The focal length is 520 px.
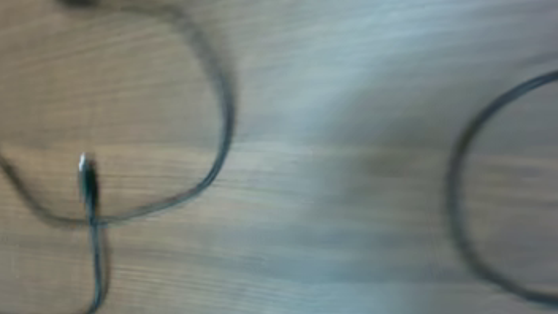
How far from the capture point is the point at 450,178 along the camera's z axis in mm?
314

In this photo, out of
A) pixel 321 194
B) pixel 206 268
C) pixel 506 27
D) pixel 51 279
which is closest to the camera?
pixel 506 27

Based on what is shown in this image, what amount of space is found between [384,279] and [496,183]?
0.289 ft

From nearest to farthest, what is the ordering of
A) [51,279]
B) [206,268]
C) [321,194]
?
[321,194]
[206,268]
[51,279]

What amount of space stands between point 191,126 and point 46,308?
196mm

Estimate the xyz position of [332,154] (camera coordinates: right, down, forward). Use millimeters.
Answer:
(32, -1, 327)

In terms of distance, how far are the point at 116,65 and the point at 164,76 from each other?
0.121 ft

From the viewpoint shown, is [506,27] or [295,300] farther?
[295,300]

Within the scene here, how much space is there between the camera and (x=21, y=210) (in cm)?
38.3

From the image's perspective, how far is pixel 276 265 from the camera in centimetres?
34.5

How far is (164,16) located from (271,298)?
0.20 meters

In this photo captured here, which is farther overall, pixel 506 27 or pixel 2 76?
pixel 2 76

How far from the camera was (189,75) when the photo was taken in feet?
1.11

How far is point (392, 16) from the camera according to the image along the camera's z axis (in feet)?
1.01

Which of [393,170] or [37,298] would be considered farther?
[37,298]

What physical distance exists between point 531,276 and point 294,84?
17.7 cm

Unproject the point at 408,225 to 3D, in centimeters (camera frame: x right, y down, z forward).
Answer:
(7.7, 4.2, 32.4)

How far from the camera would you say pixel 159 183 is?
13.96 inches

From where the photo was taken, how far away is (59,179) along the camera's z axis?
37.1 cm

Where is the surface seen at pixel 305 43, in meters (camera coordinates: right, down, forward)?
(0.015, -0.069, 0.320)

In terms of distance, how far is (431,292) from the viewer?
1.072 ft

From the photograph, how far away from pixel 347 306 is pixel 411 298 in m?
0.04

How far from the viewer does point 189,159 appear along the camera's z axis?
347 mm
